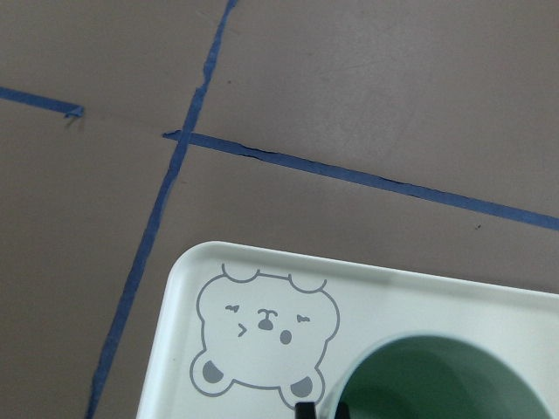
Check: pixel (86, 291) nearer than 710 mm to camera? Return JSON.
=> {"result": true}
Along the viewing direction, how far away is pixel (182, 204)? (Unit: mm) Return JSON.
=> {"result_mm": 311}
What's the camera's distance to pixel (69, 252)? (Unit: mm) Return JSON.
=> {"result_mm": 300}
